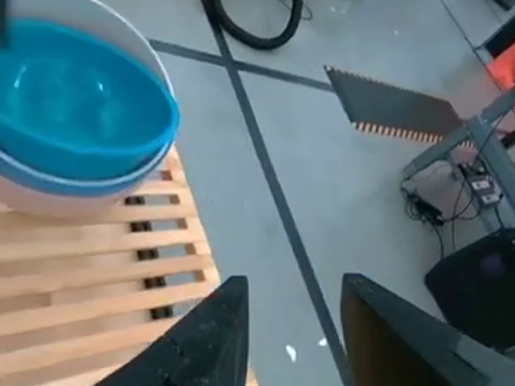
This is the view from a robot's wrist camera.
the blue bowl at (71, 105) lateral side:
left
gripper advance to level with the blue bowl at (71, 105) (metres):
0.288
